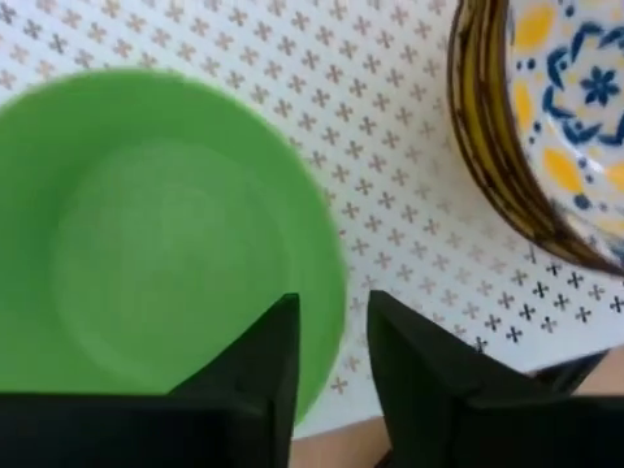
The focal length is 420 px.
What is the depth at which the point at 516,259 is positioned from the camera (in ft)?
0.573

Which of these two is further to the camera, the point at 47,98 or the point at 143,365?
the point at 143,365

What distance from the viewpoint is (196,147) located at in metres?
0.134

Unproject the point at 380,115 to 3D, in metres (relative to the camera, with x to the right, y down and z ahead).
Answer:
(0.027, -0.047, 0.167)

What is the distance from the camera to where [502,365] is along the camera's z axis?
0.068 m

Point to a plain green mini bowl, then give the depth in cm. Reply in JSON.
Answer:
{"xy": [120, 241], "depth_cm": 14.1}

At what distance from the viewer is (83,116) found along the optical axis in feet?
0.386

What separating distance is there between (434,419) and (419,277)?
108 mm

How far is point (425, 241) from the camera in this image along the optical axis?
172mm

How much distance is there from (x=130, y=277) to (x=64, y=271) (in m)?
0.022

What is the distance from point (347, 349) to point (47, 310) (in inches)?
4.36

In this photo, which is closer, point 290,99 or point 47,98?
point 47,98

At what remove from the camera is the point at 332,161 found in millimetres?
167

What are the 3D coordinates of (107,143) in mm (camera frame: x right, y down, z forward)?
(-64, -28, 129)

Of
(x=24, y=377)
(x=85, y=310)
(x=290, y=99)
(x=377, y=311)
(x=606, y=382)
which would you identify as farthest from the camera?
(x=606, y=382)

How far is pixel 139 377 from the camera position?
143 millimetres

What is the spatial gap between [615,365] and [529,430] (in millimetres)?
320

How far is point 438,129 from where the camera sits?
16.9 cm
